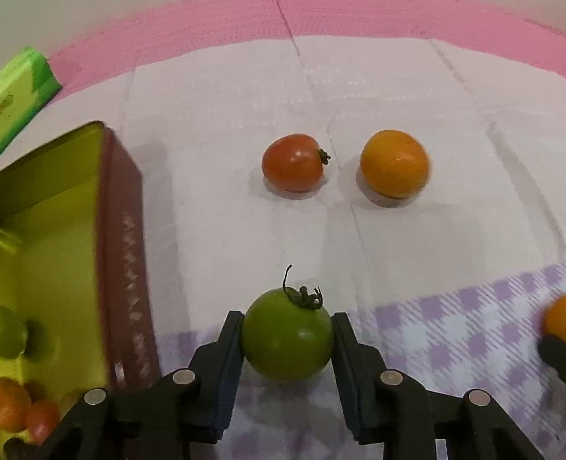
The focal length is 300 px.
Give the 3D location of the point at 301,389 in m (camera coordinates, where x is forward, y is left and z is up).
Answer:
(0.126, -0.009, -0.074)

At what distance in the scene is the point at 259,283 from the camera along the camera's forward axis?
0.494 ft

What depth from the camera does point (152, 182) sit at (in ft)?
0.595

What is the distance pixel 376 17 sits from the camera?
261 millimetres

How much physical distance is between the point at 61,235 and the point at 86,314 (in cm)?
6.3

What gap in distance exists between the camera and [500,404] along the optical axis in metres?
0.113

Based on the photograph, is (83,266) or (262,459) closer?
(262,459)

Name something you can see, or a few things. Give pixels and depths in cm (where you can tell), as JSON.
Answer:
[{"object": "pink mat", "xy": [333, 15], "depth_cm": 26.1}, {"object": "gold-lined toffee tin", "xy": [40, 223], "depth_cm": 17.1}, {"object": "green tomato", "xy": [289, 340], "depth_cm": 9.6}, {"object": "orange", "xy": [394, 163], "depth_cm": 14.4}, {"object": "red tomato", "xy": [293, 162], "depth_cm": 15.2}, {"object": "green tissue pack", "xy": [10, 106]}]

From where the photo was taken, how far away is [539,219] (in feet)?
0.504

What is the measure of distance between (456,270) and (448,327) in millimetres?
33

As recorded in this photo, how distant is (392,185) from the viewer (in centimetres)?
14.9

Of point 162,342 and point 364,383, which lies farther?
point 162,342

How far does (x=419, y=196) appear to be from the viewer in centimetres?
16.7

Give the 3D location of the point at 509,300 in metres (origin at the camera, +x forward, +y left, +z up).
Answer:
(0.137, -0.133, -0.040)

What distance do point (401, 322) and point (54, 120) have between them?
34.6 centimetres

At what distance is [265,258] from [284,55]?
7.17 inches

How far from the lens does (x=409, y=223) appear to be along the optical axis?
0.527 ft

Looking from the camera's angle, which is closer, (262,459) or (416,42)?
(262,459)
